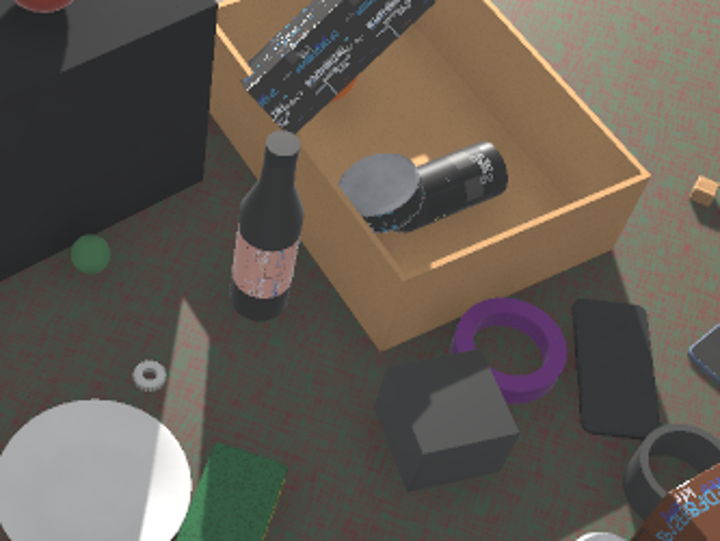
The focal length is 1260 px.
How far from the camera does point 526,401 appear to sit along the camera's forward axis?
1264 mm

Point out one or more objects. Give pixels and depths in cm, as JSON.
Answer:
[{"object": "ball", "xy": [89, 254], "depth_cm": 124.6}]

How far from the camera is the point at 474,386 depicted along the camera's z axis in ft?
3.866

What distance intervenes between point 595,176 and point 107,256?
1.708 ft

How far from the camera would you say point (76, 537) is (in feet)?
3.601

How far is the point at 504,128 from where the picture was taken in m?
1.483

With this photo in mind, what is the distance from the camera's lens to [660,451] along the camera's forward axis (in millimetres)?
1247

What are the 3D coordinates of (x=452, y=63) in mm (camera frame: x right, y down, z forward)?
(108, -243, 1526)

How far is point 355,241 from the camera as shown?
123.4cm

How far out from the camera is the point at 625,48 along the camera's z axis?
1.601 m

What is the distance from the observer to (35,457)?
1.133 meters

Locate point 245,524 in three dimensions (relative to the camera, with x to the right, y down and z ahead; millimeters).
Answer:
(-101, 226, 1111)
